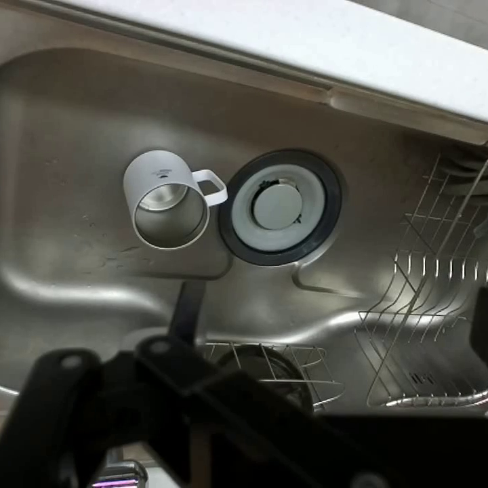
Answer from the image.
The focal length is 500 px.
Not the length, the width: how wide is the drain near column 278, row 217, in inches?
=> roughly 7.1 in
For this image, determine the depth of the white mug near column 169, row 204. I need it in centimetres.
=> roughly 63.5 cm
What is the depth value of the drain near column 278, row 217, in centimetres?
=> roughly 73.6 cm
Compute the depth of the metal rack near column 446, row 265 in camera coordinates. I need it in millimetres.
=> roughly 789 mm
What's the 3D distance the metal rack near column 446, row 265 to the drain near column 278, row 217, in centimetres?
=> roughly 28.5 cm
